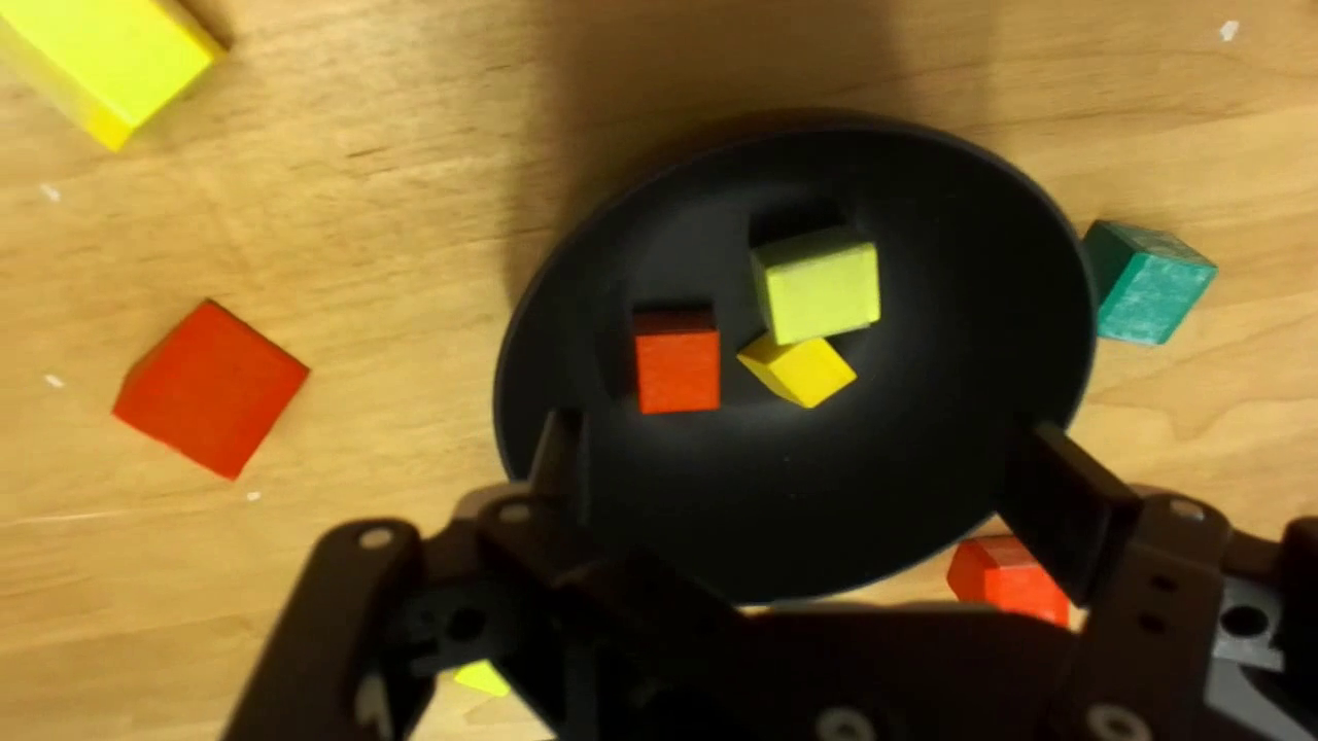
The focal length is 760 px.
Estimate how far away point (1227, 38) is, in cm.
23.1
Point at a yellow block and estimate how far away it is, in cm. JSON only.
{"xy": [111, 55], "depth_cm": 17.2}
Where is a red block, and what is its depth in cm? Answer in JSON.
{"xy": [212, 384], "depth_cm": 24.0}
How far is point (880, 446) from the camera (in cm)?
28.0
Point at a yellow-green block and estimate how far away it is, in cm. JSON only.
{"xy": [817, 269], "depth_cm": 22.7}
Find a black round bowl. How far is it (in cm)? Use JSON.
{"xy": [789, 500], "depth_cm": 28.6}
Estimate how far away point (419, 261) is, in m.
0.246
